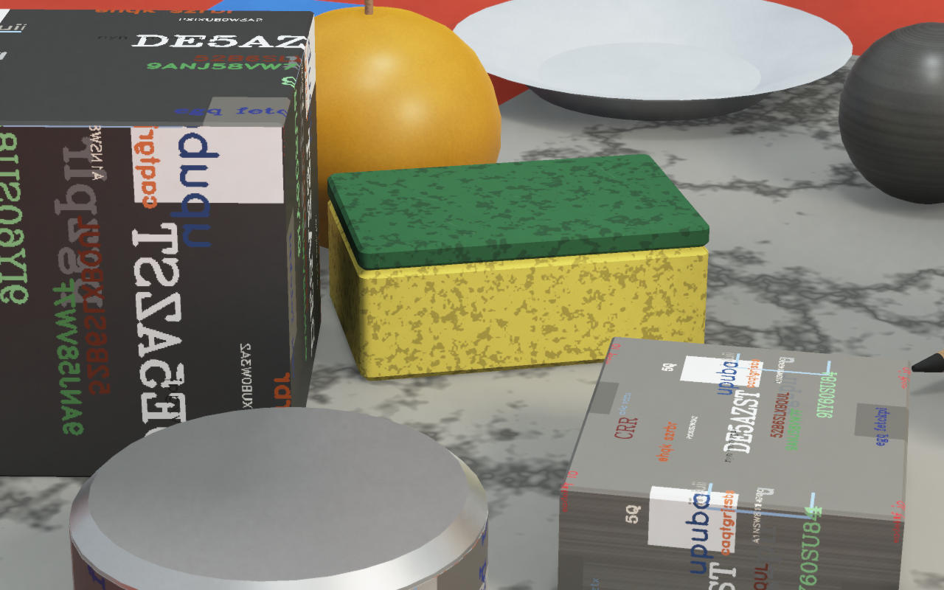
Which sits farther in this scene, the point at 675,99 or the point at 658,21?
the point at 658,21

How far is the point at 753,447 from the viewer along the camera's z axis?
49.7 cm

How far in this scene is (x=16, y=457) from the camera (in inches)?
21.43

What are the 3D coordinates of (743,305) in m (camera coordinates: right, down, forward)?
(0.077, 0.003, 0.647)

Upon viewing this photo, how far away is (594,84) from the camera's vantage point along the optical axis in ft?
2.717

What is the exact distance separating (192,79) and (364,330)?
0.087 m

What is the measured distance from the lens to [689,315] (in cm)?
60.8

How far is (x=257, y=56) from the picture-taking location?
0.561 metres

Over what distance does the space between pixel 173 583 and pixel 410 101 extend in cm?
23.9

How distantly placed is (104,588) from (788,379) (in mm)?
173

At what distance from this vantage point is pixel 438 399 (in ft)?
1.931

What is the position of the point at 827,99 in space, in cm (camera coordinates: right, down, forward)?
(12.8, -7.1, 82.6)

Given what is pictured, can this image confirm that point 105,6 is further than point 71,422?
Yes

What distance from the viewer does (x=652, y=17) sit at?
34.95 inches

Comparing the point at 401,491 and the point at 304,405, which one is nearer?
the point at 401,491

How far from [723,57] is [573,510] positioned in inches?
16.13

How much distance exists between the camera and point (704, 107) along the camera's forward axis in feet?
2.609
